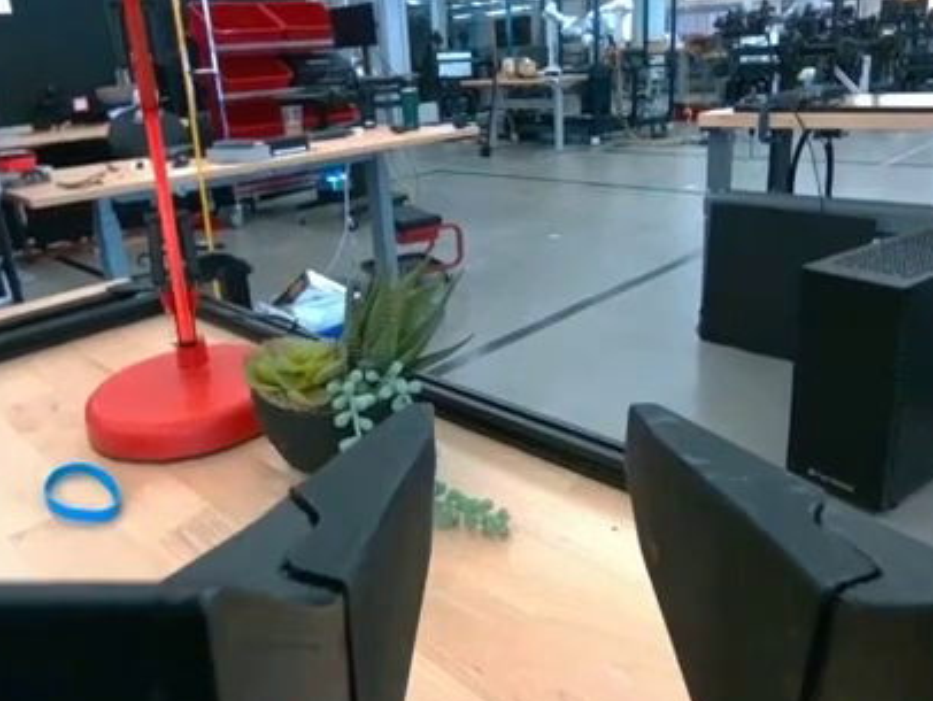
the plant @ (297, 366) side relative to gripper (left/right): Left.
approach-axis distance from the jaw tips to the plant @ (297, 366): 0.300 m.
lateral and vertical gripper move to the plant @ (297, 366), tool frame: Left: 0.105 m, down: 0.132 m.
